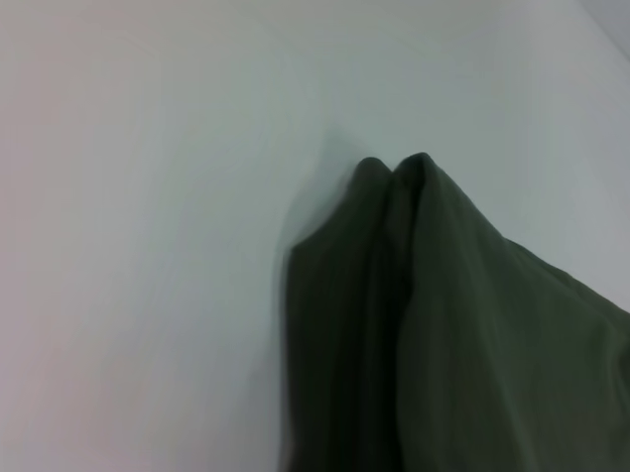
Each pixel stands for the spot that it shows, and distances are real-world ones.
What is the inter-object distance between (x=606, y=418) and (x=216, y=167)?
280mm

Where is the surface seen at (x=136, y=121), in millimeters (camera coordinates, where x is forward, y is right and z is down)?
(219, -64, -41)

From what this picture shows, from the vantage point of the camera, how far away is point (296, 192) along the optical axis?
0.262m

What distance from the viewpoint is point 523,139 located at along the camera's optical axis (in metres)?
0.486

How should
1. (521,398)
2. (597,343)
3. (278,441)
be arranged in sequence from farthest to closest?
(597,343), (521,398), (278,441)

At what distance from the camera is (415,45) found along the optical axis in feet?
1.378

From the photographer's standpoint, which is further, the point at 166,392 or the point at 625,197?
the point at 625,197

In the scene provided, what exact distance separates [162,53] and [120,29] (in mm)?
18

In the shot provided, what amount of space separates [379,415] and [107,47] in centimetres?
17.1

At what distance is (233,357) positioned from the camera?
20.1cm

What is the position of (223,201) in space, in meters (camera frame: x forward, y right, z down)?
(0.230, -0.035, -0.013)

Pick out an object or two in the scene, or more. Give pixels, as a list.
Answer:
- shirt [463,345]

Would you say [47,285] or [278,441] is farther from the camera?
[278,441]

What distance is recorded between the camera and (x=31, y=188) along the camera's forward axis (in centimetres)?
18.0

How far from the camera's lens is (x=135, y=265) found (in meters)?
0.192

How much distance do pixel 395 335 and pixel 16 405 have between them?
148 millimetres

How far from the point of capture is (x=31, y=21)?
0.680 ft

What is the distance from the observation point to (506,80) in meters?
0.520
